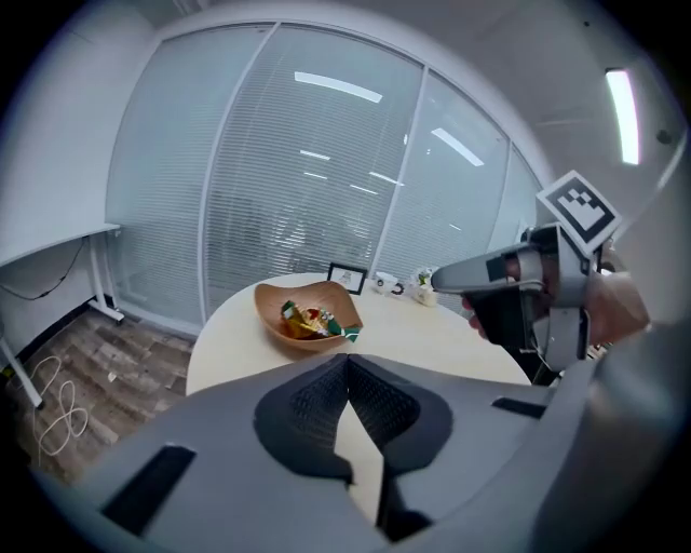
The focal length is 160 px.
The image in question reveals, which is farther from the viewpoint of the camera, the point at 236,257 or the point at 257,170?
the point at 236,257

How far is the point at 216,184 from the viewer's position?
2.325ft

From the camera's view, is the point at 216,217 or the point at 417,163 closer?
the point at 216,217

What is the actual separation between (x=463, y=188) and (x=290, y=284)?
4.446 ft

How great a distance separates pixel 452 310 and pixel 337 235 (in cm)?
129.1

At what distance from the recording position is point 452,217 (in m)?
1.048

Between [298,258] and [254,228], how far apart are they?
0.315 m

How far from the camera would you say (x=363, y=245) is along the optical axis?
3.321 ft

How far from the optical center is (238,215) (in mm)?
801

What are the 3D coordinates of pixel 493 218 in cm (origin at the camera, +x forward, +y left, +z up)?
(114.2, -135.5, 52.9)

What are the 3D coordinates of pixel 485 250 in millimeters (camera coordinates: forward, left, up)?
(1234, -1295, 245)

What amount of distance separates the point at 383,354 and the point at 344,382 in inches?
11.83

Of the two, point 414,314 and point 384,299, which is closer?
point 414,314

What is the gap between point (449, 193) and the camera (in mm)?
978

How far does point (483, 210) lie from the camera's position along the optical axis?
1083mm

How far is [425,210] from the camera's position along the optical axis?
0.988 m

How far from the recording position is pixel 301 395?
0.062 m

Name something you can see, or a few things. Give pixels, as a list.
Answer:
- bowl (308, 314)
